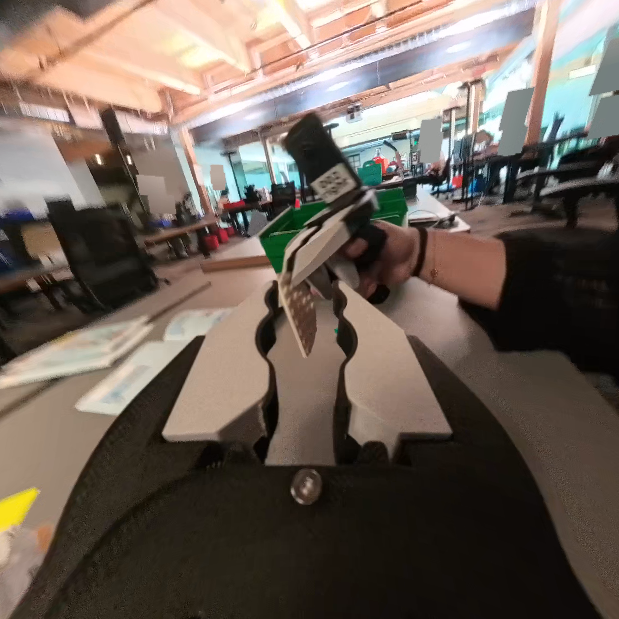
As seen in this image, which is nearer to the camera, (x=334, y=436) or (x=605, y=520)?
(x=605, y=520)

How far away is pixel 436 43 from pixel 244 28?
328.9 cm

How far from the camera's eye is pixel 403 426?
6.5cm

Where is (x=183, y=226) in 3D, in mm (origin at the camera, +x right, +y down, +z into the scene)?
(-1494, -984, 3089)

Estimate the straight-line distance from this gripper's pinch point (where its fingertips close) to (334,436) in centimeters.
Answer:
12.0

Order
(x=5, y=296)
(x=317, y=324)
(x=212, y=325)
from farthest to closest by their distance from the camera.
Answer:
(x=5, y=296) → (x=212, y=325) → (x=317, y=324)

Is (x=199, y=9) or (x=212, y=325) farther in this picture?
(x=199, y=9)

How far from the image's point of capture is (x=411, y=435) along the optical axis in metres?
0.063

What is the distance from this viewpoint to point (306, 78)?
4.971 metres

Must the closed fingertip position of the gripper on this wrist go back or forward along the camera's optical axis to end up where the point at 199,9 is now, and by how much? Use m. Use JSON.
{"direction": "forward", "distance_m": 3.665}

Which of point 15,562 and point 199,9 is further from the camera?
point 199,9

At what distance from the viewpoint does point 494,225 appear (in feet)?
10.390

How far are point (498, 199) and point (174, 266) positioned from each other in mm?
5946

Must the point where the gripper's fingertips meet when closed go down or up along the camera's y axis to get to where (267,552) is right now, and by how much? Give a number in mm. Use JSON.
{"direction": "down", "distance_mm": 55}

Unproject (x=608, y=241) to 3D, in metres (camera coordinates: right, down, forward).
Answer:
(0.247, -0.056, 0.214)

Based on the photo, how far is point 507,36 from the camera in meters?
4.222

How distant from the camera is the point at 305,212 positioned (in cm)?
68.4

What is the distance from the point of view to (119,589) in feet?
0.126

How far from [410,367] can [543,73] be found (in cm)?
677.1

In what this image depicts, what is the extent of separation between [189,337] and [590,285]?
0.444 m

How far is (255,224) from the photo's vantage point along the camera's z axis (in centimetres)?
449.9

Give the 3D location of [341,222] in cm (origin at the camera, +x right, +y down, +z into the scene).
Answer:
(2.5, -6.6, 19.8)

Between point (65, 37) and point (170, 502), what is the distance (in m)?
5.793

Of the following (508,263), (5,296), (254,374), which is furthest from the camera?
(5,296)

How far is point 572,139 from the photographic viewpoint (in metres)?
3.296

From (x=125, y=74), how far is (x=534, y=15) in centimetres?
705.2

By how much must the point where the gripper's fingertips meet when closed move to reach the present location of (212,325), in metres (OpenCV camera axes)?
(-0.143, 0.039, 0.229)
